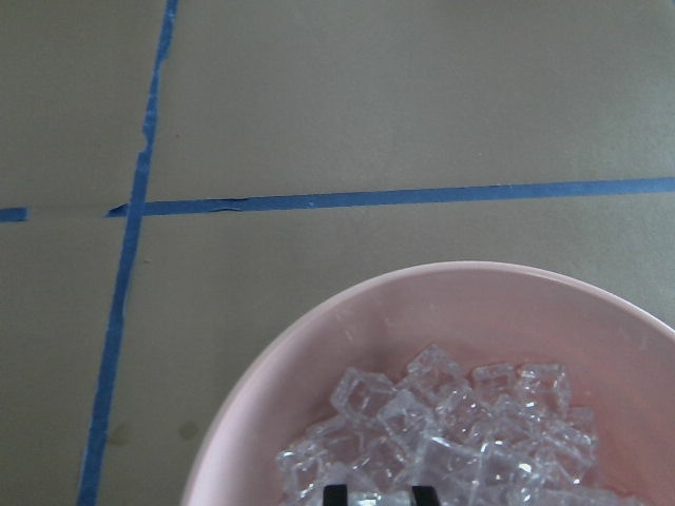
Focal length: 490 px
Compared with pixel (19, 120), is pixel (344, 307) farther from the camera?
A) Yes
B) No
B) No
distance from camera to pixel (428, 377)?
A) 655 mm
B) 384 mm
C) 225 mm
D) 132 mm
C) 225 mm
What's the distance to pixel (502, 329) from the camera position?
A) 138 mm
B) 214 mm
B) 214 mm
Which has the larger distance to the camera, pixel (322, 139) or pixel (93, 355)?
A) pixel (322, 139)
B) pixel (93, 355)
A) pixel (322, 139)
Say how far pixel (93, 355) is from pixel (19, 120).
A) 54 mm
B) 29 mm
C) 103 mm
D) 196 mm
D) 196 mm
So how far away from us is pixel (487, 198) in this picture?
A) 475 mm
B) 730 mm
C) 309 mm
C) 309 mm
